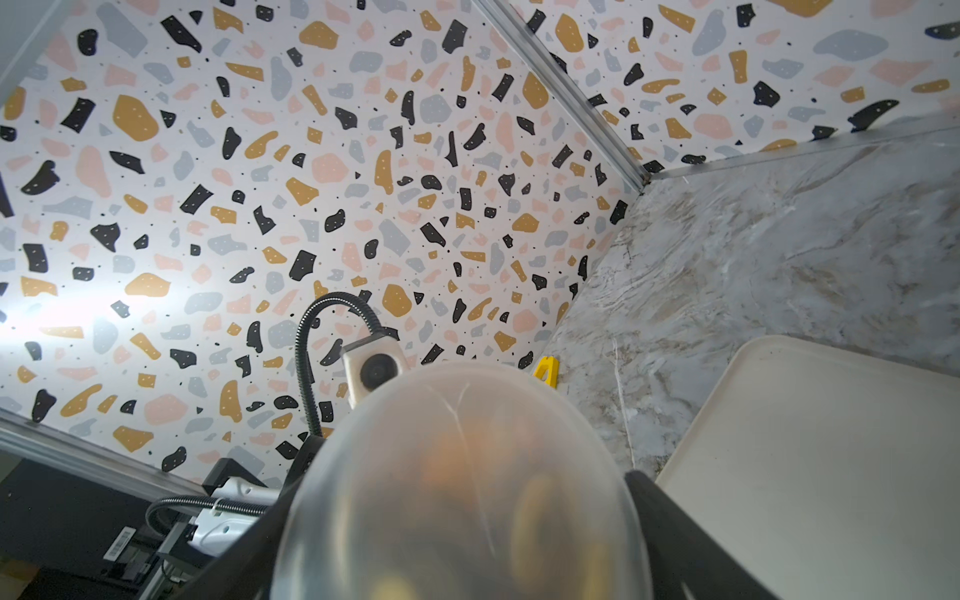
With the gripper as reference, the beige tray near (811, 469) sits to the right.
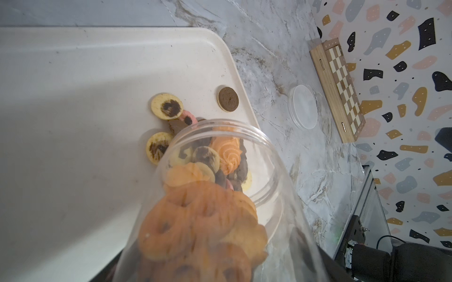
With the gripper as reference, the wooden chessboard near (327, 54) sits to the right.
